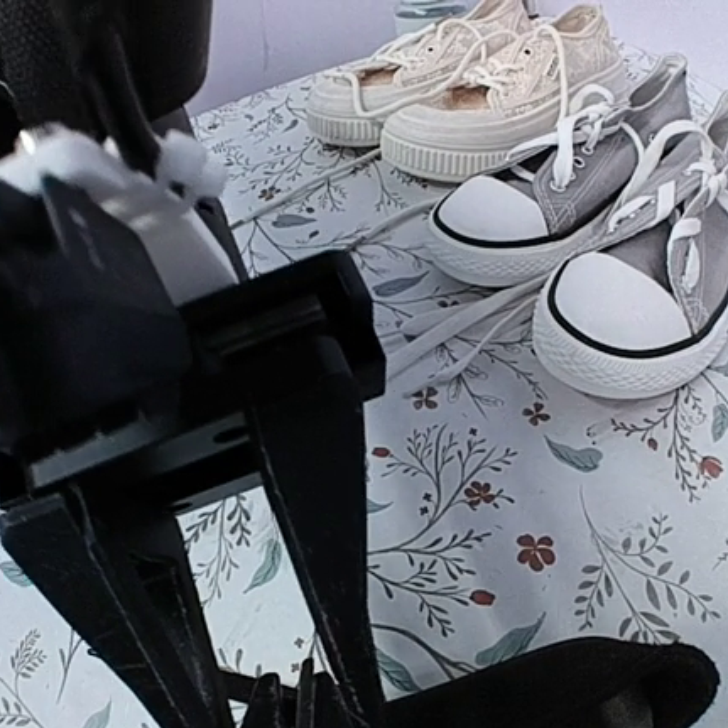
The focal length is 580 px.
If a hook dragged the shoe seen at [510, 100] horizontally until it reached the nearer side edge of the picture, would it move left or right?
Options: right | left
right
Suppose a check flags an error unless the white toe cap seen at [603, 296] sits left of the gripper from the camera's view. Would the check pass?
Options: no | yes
no
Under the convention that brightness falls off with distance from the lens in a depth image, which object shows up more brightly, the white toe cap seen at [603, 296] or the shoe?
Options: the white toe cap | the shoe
the white toe cap
